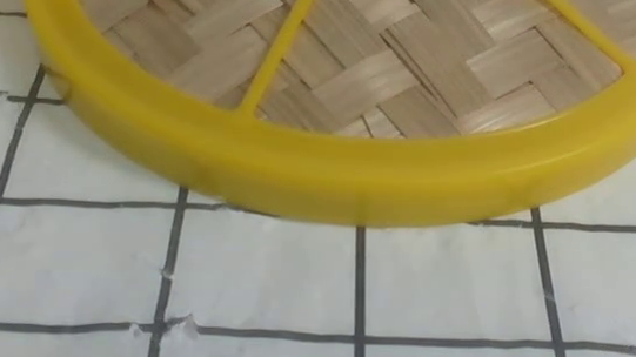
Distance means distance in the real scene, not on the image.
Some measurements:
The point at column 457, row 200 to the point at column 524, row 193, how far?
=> 2.0 centimetres
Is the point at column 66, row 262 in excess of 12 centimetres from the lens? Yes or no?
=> yes
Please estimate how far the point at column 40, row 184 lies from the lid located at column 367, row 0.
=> 10.4 centimetres
